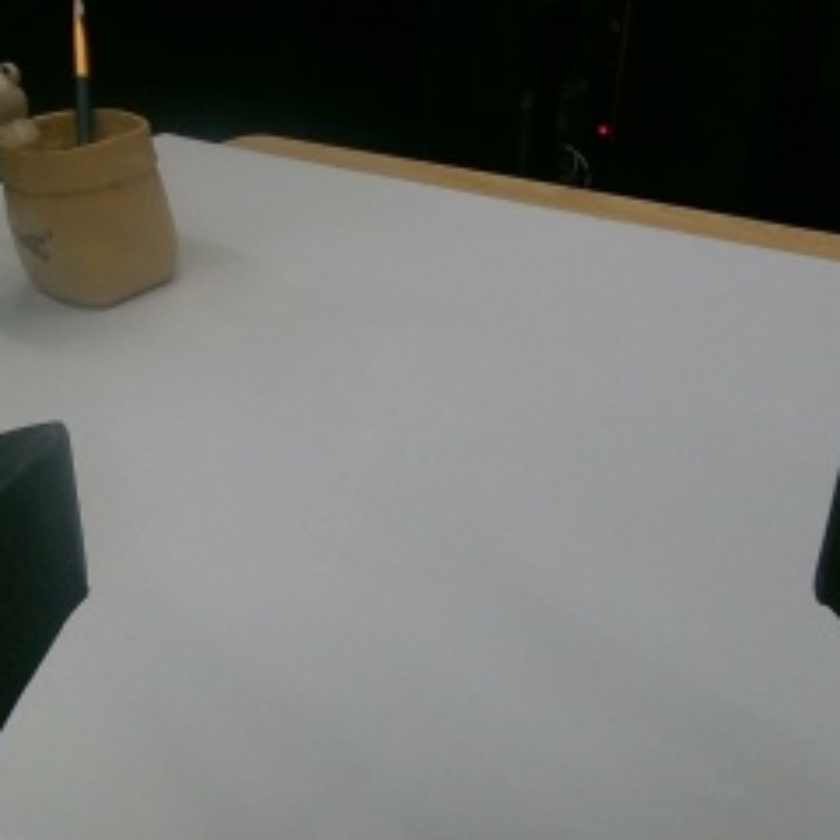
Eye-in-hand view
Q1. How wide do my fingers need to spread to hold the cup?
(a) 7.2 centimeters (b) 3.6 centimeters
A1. a

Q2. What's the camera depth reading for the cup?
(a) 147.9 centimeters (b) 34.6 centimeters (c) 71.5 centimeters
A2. b

